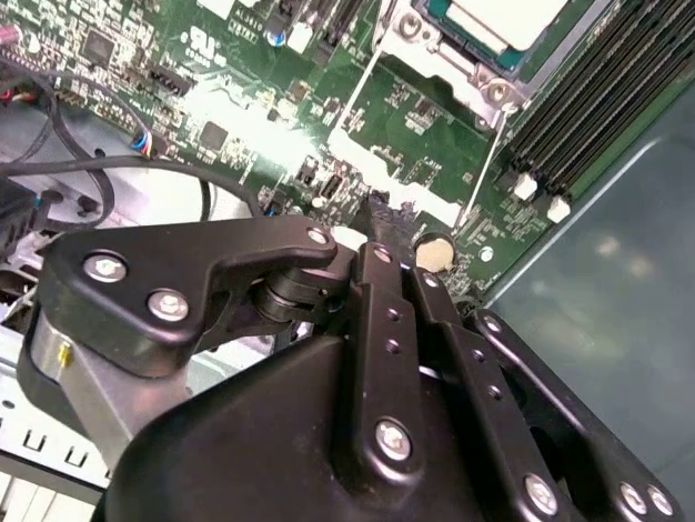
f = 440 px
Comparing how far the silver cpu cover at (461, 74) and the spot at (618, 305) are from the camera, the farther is the spot at (618, 305).
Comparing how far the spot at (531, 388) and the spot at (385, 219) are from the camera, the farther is the spot at (385, 219).
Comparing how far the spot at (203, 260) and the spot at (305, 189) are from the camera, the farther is the spot at (305, 189).
